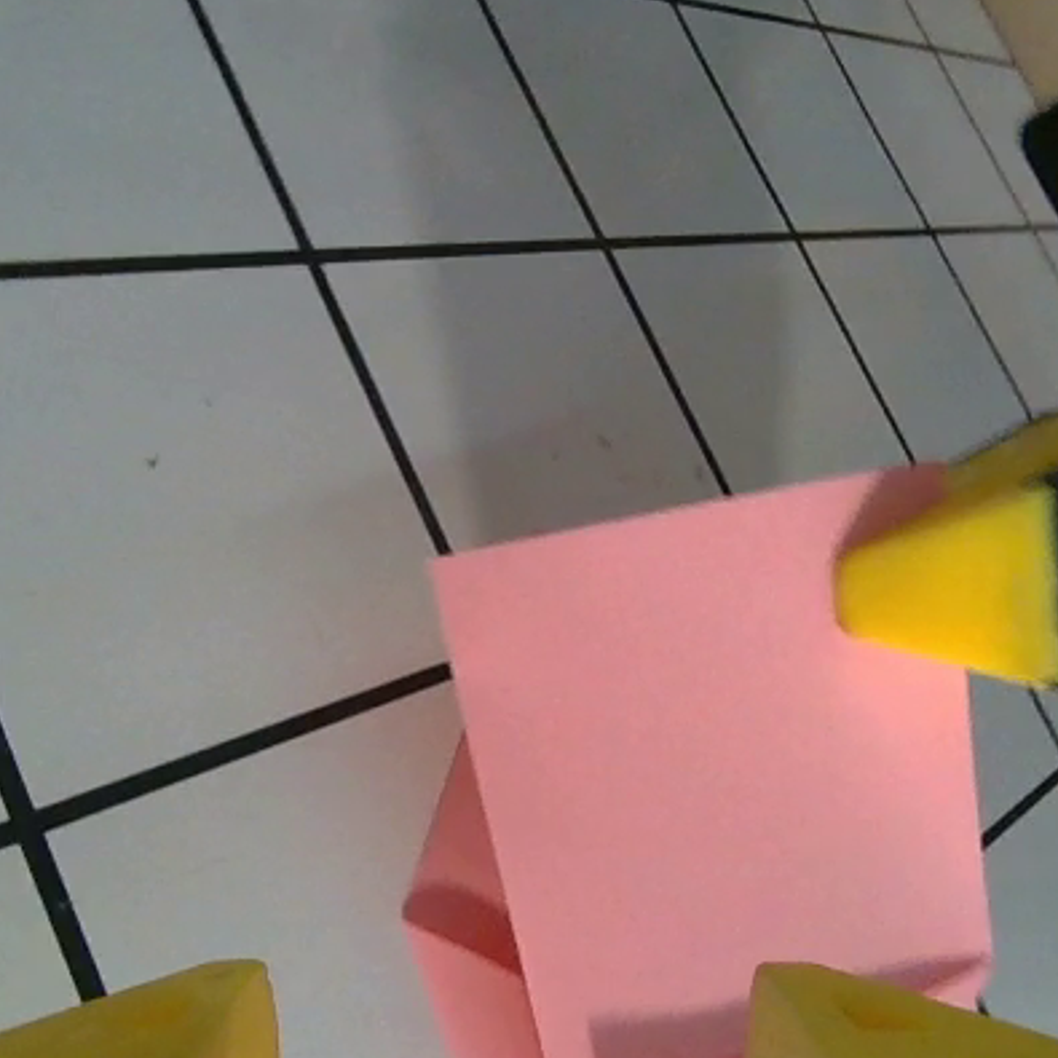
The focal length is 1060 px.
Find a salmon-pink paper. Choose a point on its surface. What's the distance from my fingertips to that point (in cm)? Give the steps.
Where the fingertips would meet: pixel (509, 1013), depth ≈ 9.4 cm
Salmon-pink paper: pixel (703, 788), depth ≈ 18.6 cm
Ahead = object depth - fingertip depth = 18.6 - 9.4 = 9.2 cm
Right of the fingertips ≈ 3.5 cm
Down from the fingertips ≈ -0.6 cm
Distance = √(ahead² + right² + down²) = √(9.2² + 3.5² + (-0.6)²) = 9.9 cm
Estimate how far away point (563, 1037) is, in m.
0.18
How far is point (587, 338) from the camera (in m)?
0.28
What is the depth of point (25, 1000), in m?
0.16
